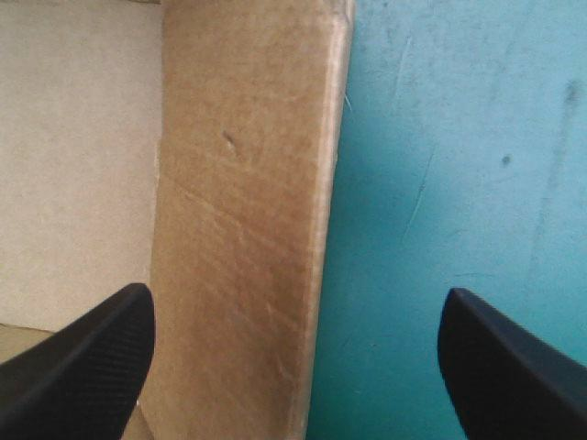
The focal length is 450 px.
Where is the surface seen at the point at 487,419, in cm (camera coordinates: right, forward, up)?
(4.1, 9.7, -4.7)

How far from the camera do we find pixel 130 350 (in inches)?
4.17

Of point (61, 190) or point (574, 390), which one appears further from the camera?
point (61, 190)

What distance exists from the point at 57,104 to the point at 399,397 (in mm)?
225

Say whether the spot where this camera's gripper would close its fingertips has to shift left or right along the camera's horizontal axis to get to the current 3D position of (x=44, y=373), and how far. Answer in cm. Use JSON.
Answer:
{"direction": "left", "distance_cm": 4.3}

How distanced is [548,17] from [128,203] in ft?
0.689

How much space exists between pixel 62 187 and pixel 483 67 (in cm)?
21.1

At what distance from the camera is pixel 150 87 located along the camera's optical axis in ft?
0.721

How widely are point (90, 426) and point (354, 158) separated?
15.5 centimetres

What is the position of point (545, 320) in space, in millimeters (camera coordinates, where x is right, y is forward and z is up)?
(117, 211, -56)

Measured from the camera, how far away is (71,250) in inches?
9.47

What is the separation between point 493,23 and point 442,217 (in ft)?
0.285

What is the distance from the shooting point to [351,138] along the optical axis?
21.1 cm

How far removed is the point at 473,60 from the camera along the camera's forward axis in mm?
199

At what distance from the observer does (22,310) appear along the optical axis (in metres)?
0.251

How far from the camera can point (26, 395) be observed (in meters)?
0.069

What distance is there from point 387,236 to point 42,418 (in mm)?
168

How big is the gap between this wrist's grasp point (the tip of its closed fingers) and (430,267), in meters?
0.113

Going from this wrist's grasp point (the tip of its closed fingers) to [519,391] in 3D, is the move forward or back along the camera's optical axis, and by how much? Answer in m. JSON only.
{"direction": "back", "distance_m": 0.038}

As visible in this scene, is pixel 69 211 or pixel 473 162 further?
pixel 69 211

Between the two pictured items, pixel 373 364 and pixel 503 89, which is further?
pixel 373 364

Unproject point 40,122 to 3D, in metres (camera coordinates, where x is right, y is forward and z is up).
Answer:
(-0.127, 0.231, 0.039)

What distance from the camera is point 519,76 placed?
0.645ft

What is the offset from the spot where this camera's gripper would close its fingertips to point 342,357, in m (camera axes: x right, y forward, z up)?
(0.024, 0.107, -0.048)

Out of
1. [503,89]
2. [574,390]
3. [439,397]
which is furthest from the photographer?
[439,397]

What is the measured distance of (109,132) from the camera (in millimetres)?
227

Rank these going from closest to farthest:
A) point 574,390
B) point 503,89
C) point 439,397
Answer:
point 574,390 → point 503,89 → point 439,397
